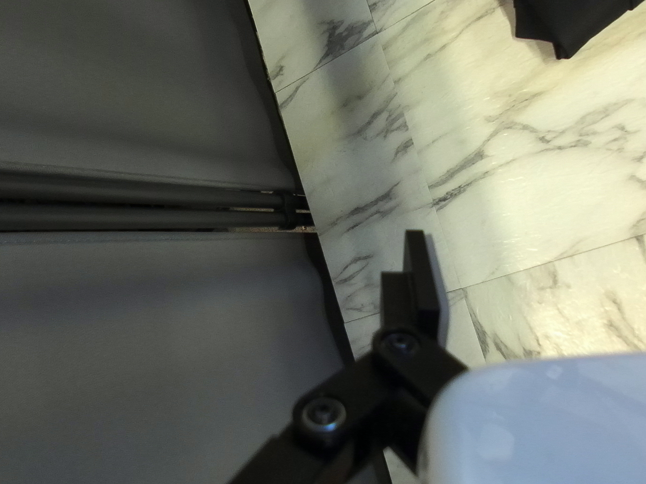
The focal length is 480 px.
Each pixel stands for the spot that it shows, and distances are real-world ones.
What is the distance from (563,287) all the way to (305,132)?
35.2 centimetres

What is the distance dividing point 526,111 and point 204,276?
35.8 cm

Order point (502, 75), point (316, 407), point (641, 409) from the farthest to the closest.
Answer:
point (502, 75) → point (316, 407) → point (641, 409)

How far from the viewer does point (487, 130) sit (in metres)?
0.50

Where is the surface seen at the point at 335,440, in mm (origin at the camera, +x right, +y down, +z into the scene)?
(2, 37, 88)

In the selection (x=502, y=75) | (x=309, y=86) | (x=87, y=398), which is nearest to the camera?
(x=87, y=398)

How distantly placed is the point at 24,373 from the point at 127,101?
0.26 metres

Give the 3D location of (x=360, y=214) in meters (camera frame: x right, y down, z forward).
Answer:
(0.046, -0.032, 0.578)

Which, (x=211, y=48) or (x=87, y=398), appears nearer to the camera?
(x=87, y=398)

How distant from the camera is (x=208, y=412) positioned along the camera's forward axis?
42.7cm

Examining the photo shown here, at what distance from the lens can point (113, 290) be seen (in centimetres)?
39.8

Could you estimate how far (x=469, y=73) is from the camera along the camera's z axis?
50.7 cm

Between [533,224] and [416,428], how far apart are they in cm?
42.4

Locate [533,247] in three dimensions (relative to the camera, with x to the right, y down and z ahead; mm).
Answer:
(213, 5, 476)

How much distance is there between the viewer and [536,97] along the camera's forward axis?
1.548ft

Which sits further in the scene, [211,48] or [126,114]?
[211,48]

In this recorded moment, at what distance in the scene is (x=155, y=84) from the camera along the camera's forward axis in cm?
50.9

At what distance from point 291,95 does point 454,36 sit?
21.3 centimetres

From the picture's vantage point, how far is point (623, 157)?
17.02 inches

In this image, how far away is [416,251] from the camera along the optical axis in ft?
0.41

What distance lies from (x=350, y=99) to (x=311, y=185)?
11.3 centimetres

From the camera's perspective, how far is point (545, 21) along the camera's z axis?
41.6cm

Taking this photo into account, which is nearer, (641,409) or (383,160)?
(641,409)
